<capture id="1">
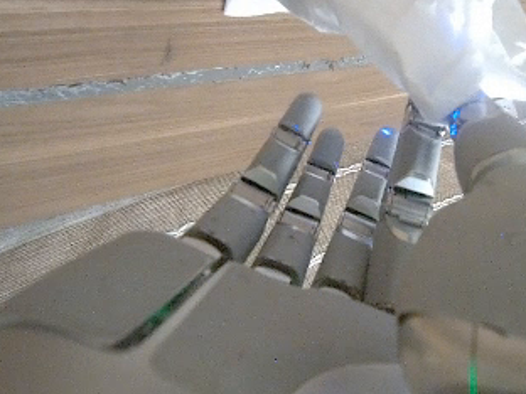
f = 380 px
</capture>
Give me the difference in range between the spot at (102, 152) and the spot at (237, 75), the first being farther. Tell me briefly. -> Roughly 6.4 centimetres.
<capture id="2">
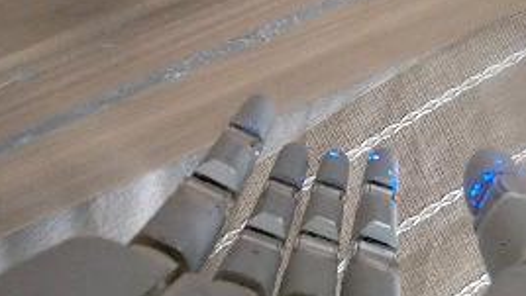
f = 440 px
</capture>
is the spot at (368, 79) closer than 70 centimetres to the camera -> Yes.
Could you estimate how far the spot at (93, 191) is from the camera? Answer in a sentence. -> I'd say 53.8 centimetres.
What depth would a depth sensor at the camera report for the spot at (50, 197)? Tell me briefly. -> Roughly 49.0 centimetres.
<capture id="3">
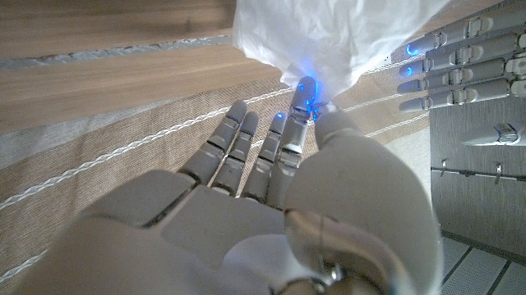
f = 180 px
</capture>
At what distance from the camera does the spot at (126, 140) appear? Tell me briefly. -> Depth: 38.5 centimetres.
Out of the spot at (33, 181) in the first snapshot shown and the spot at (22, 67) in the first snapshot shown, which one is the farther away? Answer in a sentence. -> The more distant is the spot at (33, 181) in the first snapshot shown.
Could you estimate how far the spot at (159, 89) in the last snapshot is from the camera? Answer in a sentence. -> That's 31.2 centimetres.
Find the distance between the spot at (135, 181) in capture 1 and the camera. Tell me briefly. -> 45.9 centimetres.
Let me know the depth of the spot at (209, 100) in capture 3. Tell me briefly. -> Looks like 44.5 centimetres.
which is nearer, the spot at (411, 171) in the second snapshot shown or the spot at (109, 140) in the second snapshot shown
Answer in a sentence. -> That would be the spot at (109, 140) in the second snapshot shown.
